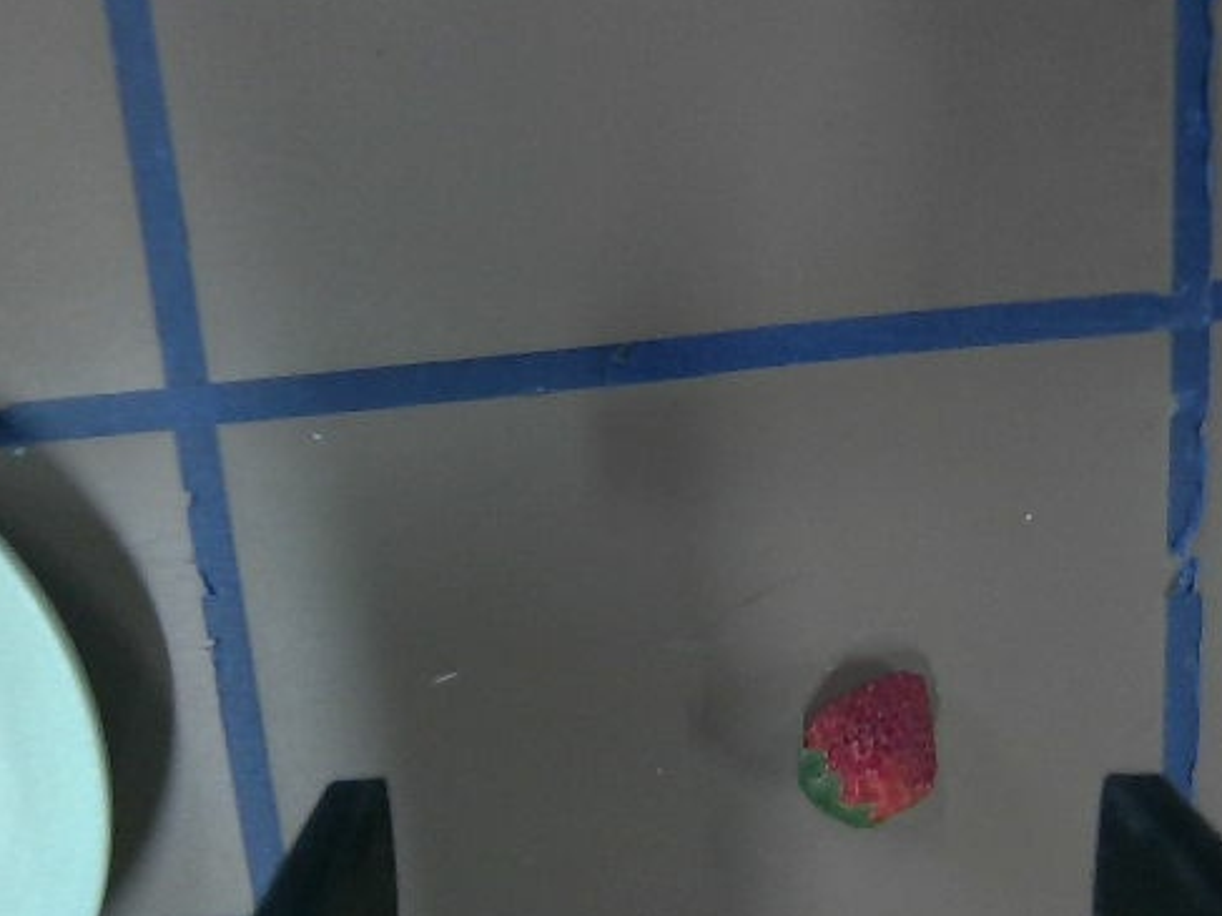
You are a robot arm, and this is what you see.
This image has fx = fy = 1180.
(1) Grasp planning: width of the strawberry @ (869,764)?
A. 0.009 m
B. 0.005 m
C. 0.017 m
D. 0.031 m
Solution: D
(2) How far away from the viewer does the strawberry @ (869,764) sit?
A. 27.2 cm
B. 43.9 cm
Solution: A
